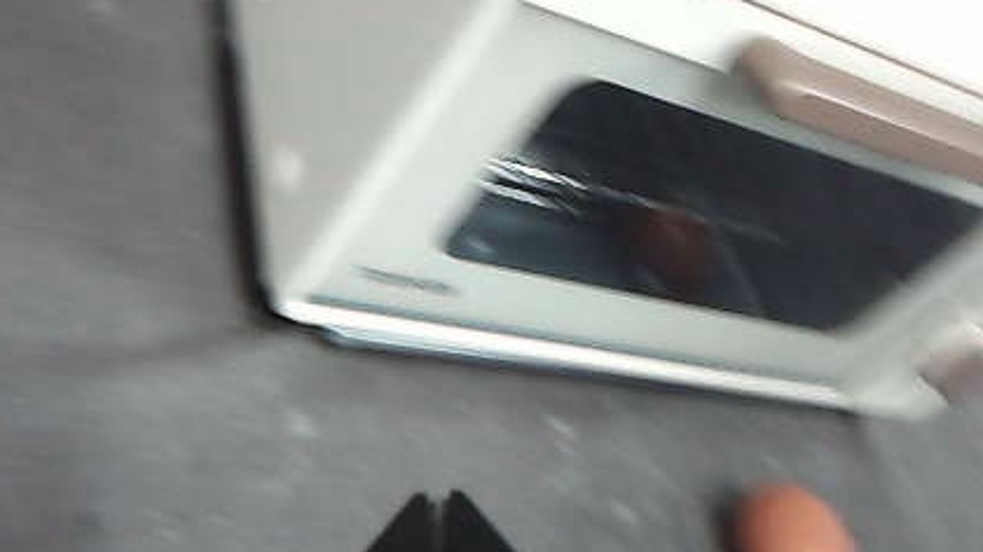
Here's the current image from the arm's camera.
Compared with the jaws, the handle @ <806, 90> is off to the right.
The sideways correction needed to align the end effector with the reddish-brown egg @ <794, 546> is 144 mm right.
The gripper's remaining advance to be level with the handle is 197 mm.
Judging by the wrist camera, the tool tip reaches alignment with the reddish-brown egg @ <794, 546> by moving down.
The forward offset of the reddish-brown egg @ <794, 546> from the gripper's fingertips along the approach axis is 266 mm.
